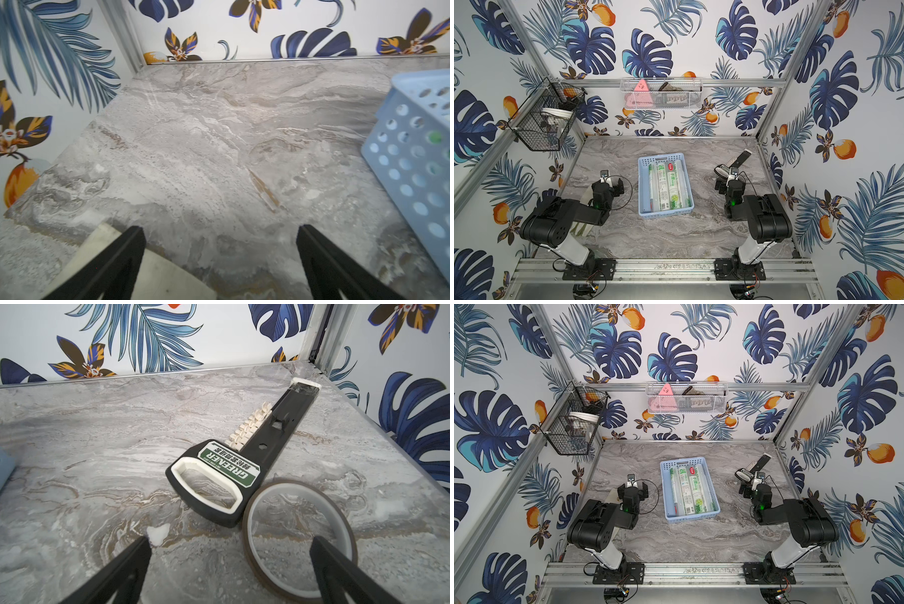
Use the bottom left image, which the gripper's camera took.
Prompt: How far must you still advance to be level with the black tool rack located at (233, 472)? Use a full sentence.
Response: Only counting the approach direction, the black tool rack located at (233, 472) is forward of the fingertip plane by 0.090 m.

